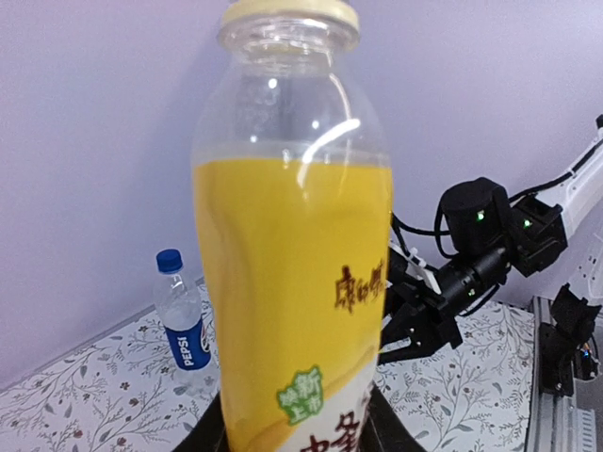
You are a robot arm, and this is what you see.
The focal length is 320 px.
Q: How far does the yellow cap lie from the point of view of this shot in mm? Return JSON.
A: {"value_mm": 58}
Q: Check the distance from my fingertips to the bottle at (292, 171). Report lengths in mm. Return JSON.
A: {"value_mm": 76}
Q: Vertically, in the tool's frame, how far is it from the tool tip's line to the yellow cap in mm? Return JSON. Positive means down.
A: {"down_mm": -101}
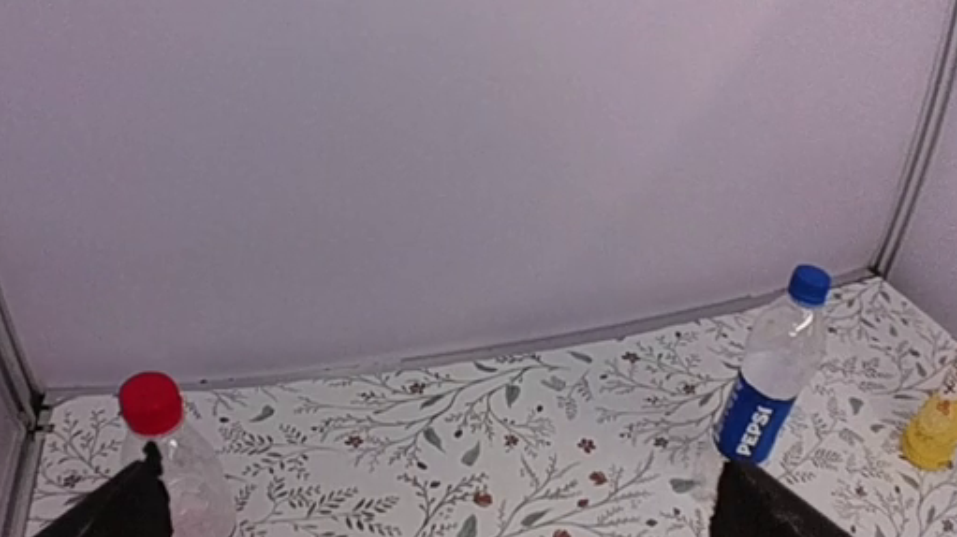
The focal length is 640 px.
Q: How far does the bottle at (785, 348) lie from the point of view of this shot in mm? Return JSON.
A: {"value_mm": 402}
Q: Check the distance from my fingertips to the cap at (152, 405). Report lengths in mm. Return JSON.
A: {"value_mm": 242}
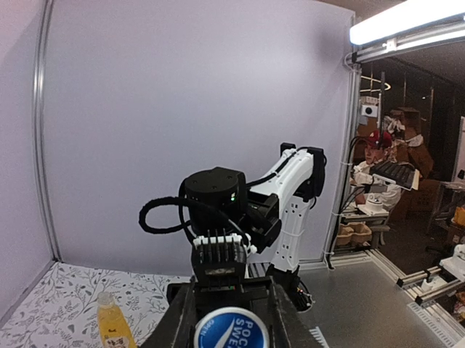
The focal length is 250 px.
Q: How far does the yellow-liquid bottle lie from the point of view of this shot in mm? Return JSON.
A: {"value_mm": 337}
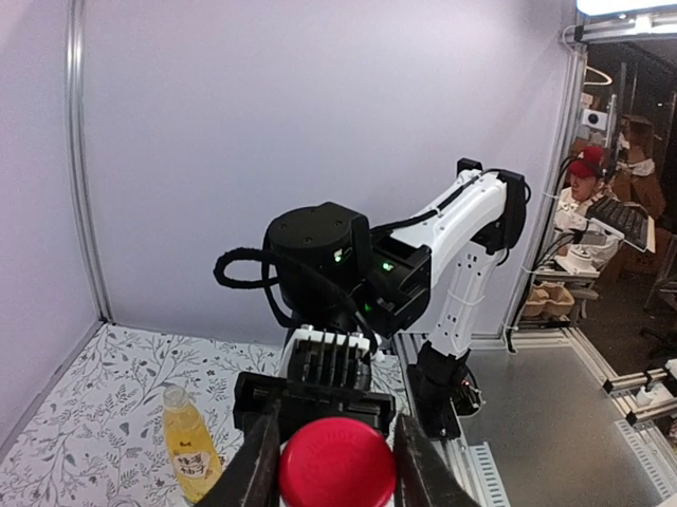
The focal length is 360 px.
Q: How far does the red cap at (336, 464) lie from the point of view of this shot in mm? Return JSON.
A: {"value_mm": 81}
